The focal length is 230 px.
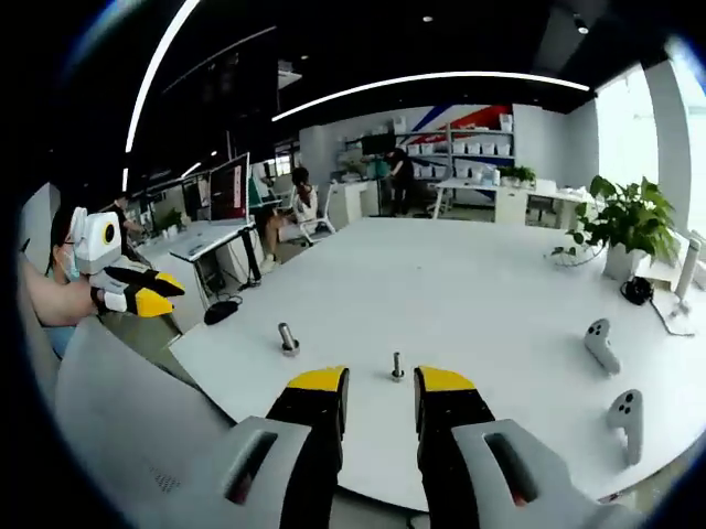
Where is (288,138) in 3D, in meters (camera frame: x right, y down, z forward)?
(-2.529, -3.870, 6.012)

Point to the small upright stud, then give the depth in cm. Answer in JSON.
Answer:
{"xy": [397, 367], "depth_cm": 33.0}

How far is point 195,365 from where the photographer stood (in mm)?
359

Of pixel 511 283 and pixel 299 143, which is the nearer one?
pixel 511 283

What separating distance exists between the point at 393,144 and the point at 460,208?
6.779 feet

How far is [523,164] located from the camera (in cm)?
417.2

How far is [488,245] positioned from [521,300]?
0.380 m

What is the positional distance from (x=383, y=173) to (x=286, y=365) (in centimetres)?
460.7

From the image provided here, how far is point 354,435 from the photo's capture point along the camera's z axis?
9.68 inches

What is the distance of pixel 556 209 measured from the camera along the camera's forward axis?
2.873 meters

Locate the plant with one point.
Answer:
[626,215]

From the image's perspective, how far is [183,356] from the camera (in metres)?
0.378

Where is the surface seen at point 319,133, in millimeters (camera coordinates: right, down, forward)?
(-1526, -3842, 5912)

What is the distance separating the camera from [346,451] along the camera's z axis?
22.4 cm

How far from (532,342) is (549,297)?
0.194m

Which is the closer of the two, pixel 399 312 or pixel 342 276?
pixel 399 312

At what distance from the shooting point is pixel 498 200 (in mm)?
2591

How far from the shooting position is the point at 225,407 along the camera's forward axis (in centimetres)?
27.7

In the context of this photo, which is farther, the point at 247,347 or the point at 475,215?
the point at 475,215
